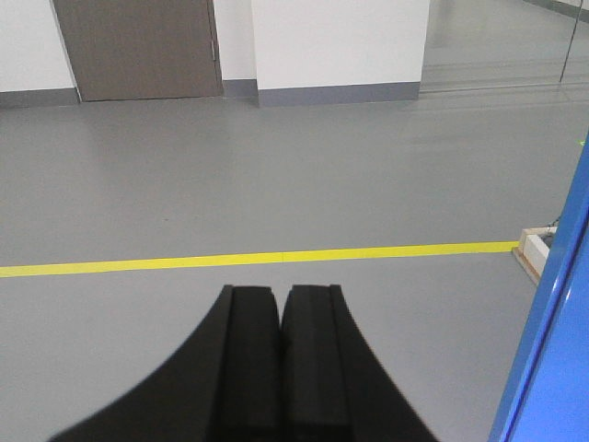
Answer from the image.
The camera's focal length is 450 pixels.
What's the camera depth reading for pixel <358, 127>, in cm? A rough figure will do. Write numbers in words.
Two hundred forty centimetres.
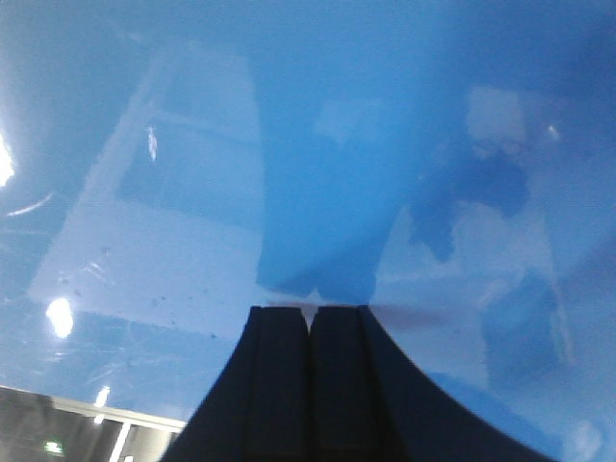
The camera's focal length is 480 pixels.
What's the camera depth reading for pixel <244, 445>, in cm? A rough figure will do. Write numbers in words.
Seven centimetres.
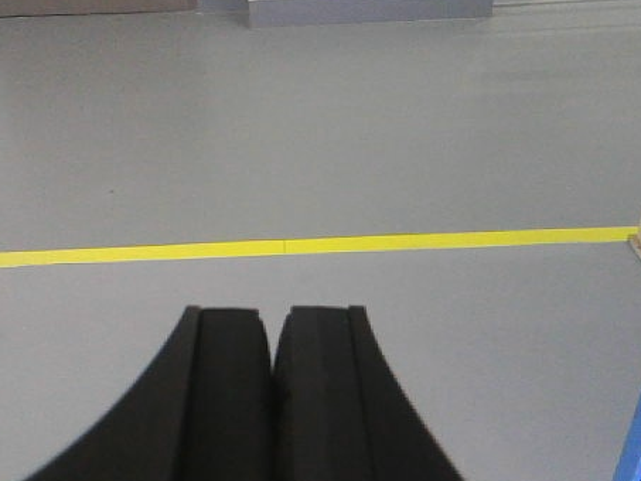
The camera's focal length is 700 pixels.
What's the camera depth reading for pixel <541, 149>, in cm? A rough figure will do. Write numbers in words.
One hundred ninety centimetres.
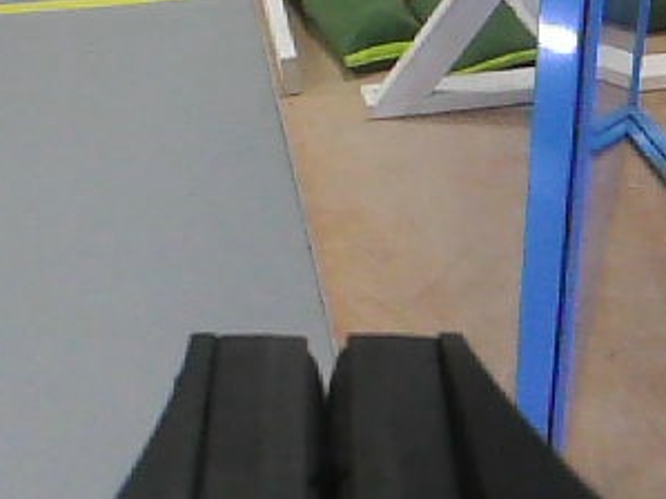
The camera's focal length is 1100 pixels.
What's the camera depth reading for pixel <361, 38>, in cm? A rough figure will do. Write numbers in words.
Two hundred seven centimetres.
